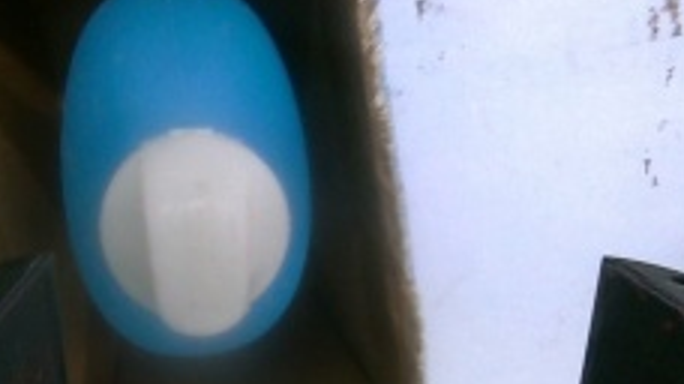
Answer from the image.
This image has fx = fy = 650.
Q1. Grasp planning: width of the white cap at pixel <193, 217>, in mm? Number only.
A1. 34

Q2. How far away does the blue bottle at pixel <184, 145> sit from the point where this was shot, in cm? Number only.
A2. 11.5

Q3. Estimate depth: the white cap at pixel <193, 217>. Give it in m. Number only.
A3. 0.110

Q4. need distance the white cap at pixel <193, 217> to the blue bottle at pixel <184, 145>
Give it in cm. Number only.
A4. 1.4

